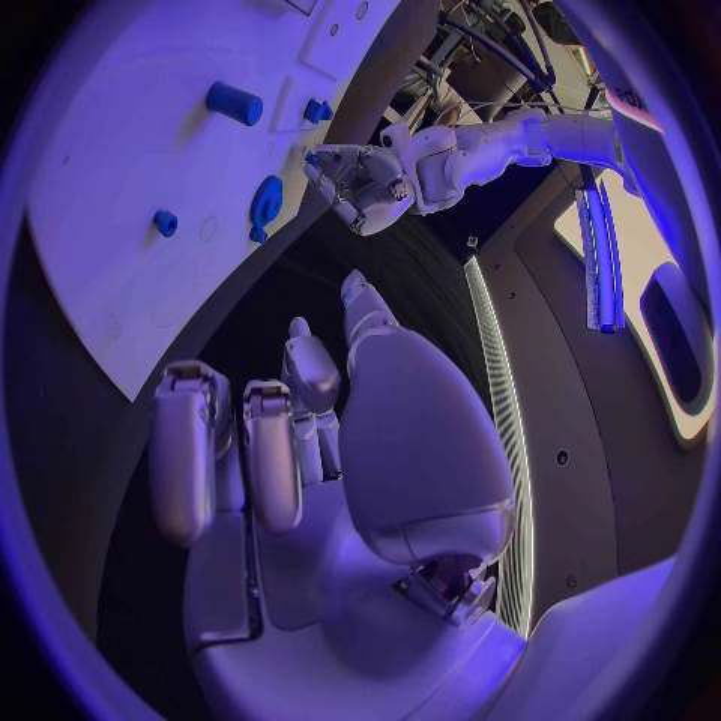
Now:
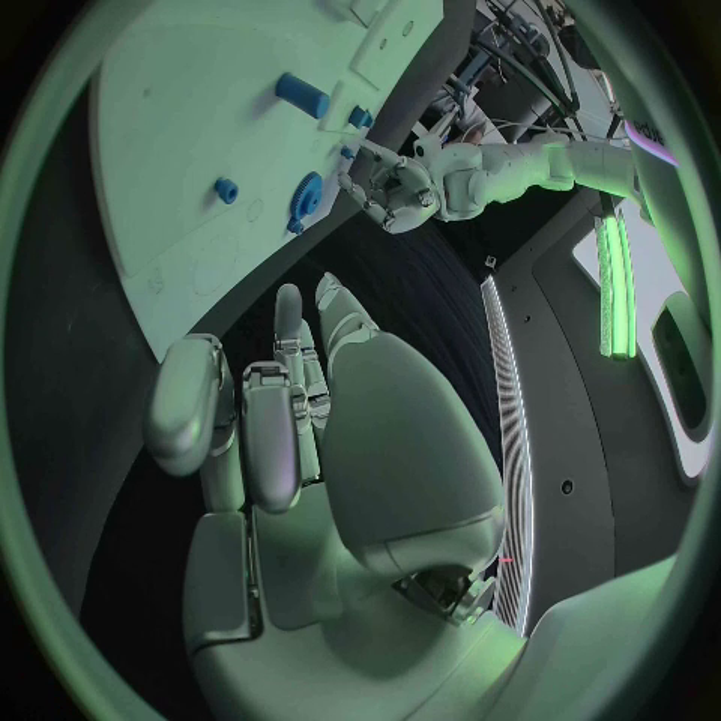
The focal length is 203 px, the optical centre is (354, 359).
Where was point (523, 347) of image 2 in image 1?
[510, 324]
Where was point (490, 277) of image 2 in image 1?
[473, 257]
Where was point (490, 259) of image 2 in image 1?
[472, 239]
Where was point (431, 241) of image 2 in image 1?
[411, 226]
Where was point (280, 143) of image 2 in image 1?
[225, 155]
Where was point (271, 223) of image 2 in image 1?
[230, 236]
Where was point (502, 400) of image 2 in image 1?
[492, 380]
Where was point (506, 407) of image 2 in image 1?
[497, 388]
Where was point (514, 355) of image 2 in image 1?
[501, 333]
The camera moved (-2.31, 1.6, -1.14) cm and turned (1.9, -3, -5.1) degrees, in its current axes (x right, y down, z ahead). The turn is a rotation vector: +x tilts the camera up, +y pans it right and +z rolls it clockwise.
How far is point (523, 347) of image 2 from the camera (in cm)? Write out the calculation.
Match in image 1: (510, 324)
Lens distortion: too large to triangulate
Depth by eye: about 189.2 cm
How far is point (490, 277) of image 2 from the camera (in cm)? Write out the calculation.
Match in image 1: (473, 257)
Lens distortion: too large to triangulate
Depth by eye: about 279.2 cm
